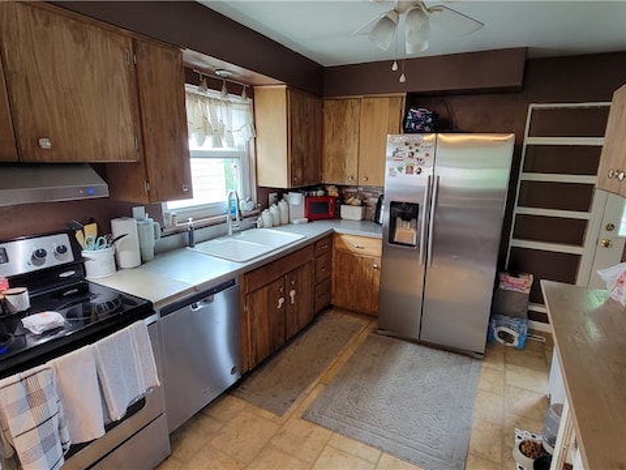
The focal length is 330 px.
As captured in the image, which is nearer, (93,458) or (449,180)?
(93,458)

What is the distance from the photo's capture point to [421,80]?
2.78 m

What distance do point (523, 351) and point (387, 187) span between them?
1.82 m

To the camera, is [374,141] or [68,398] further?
[374,141]

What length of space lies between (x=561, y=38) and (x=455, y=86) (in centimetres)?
75

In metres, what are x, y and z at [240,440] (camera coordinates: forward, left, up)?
(1.93, 0.40, -1.17)

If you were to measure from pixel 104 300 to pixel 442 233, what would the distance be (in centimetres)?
221

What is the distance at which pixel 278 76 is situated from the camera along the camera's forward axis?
2.67 meters

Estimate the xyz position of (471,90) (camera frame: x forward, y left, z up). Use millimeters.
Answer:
(2708, -1369, 1236)

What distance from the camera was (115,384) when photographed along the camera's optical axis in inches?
57.5

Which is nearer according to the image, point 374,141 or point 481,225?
point 481,225

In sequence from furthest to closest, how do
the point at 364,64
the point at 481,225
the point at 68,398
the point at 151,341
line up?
the point at 364,64 > the point at 481,225 > the point at 151,341 > the point at 68,398

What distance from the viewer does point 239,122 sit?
2.94 meters

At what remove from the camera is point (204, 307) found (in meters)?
1.94

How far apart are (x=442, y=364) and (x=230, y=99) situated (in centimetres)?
270

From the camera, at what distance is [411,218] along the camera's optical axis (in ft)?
8.92

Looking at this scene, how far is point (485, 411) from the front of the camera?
6.66 ft

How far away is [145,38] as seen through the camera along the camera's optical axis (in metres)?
1.80

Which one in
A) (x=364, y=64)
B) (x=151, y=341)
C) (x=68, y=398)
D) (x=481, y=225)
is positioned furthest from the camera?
(x=364, y=64)

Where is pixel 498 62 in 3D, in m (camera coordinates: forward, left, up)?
(2.45, -1.46, 1.35)

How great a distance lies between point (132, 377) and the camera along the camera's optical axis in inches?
60.1

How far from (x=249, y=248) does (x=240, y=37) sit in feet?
4.81

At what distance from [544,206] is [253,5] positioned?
2.79 meters
